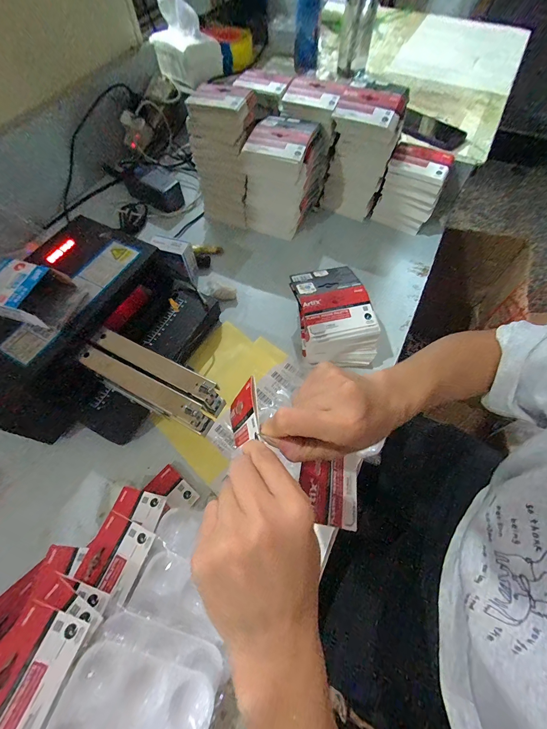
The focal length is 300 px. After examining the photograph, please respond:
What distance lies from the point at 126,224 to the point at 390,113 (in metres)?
0.526

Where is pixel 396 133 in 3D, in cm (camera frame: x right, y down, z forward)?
(21.2, -40.0, 51.3)

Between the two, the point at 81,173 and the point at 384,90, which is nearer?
the point at 384,90

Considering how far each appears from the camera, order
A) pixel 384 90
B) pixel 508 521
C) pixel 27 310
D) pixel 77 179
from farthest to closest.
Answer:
pixel 77 179, pixel 384 90, pixel 27 310, pixel 508 521

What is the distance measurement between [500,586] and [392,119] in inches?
25.34

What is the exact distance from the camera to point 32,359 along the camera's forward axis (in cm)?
35.6

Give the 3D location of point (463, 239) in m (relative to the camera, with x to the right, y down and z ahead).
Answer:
(0.512, -0.337, 0.799)

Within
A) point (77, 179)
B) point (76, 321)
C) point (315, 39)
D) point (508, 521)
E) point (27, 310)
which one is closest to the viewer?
point (508, 521)

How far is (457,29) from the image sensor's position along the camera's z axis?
84.4 centimetres

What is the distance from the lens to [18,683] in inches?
9.73

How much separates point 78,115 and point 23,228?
259 mm

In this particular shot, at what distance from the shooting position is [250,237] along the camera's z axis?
2.046 feet

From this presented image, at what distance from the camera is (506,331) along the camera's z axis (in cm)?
29.7

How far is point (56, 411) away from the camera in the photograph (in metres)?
0.379

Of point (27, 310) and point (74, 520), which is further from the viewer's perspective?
point (74, 520)

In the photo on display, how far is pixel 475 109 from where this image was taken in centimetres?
68.0

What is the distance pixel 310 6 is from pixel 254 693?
1.115 meters

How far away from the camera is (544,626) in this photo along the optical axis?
0.695 feet

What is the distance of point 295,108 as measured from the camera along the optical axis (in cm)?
52.4

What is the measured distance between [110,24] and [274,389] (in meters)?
0.809

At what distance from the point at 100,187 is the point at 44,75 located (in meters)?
0.184

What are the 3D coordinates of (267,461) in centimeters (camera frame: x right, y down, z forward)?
(-0.4, 6.2, 19.0)

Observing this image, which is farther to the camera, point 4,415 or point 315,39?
point 315,39
